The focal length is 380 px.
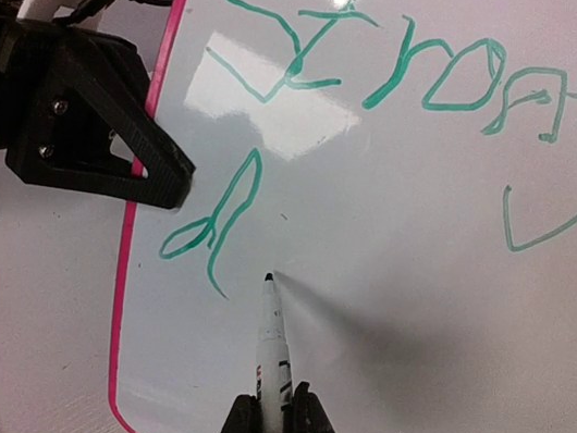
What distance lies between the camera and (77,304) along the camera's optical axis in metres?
0.275

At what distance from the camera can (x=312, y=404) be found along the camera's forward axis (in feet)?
0.266

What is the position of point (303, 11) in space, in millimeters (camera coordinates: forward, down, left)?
(114, -69, -5)

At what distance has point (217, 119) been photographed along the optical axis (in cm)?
13.0

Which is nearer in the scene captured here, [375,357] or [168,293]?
[375,357]

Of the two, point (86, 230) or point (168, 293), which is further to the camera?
point (86, 230)

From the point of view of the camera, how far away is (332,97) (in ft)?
0.387

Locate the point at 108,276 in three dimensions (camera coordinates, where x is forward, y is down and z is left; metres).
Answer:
(0.296, 0.052, 0.155)

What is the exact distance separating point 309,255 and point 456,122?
67 millimetres

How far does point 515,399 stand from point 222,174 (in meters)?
0.144

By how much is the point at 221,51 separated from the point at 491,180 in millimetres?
102

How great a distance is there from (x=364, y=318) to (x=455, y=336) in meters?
0.035

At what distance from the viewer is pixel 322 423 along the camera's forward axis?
73 millimetres

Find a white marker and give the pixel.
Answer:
(272,341)

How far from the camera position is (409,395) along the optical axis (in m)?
0.130

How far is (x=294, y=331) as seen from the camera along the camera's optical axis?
13.9 centimetres

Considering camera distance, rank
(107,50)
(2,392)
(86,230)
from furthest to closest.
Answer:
(86,230) > (2,392) > (107,50)

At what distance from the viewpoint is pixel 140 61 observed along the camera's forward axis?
15.7 centimetres
